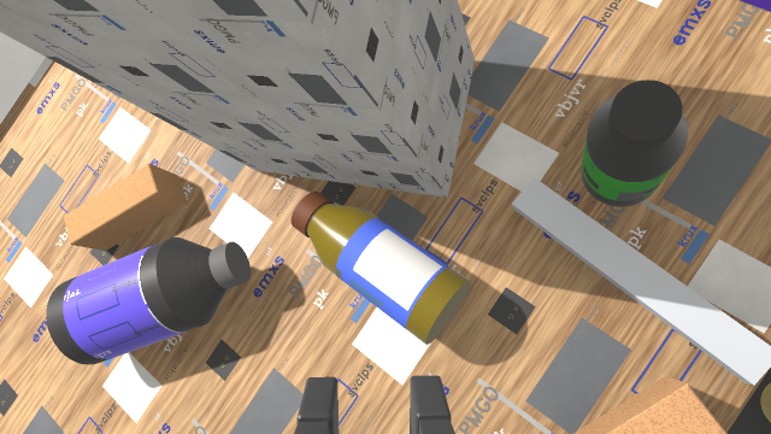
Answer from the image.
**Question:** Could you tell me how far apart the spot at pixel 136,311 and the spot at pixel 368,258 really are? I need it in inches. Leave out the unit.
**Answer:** 6.3

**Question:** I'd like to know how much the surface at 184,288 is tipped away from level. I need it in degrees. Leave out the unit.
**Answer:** 45

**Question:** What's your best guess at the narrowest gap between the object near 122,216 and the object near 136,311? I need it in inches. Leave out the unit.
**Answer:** 1.1

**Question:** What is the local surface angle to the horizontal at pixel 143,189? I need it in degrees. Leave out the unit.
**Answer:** 1

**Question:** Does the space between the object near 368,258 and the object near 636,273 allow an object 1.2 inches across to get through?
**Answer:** Yes

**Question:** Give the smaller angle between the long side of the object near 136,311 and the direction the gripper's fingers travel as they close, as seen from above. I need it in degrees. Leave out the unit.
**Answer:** 16

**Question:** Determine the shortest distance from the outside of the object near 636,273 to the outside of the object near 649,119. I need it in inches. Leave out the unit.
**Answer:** 0.6

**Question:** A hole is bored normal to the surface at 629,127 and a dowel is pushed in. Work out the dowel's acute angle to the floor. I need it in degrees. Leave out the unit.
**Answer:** 90

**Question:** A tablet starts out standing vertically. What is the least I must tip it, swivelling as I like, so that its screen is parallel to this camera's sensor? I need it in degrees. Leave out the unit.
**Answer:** 69

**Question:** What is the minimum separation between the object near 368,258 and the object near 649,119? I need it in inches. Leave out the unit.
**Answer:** 3.7

